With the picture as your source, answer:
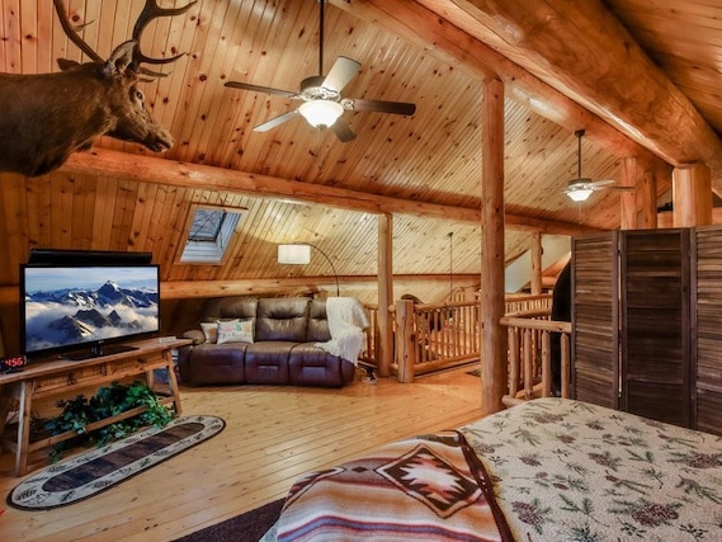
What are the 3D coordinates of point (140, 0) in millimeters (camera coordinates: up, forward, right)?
(1823, 2644, -1490)

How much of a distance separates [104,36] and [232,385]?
3.59 m

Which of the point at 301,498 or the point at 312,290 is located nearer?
the point at 301,498

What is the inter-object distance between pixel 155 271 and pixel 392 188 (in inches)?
121

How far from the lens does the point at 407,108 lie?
103 inches

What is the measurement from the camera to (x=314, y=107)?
2.57 meters

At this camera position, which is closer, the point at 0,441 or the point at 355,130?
the point at 0,441

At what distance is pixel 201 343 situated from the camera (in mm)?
4730

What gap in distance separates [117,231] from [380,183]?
3.10 m

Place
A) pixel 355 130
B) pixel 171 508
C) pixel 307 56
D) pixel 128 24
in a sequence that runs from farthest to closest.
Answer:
pixel 355 130 → pixel 307 56 → pixel 128 24 → pixel 171 508

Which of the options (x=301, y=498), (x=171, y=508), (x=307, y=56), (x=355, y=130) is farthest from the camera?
(x=355, y=130)

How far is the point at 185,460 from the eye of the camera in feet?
9.34

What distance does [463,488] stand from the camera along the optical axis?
1.10m

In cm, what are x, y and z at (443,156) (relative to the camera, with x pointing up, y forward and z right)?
(150, 512, 108)

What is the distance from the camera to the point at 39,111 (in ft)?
4.99

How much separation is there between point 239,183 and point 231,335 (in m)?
1.94

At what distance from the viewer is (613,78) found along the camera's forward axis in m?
2.06

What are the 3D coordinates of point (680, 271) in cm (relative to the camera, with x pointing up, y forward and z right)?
(0, 235, 193)

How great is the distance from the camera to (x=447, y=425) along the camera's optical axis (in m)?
3.43

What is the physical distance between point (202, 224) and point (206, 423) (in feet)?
8.80

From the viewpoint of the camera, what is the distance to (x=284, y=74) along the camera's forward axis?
349cm

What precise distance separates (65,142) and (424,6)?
2648 mm

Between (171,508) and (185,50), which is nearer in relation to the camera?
(171,508)
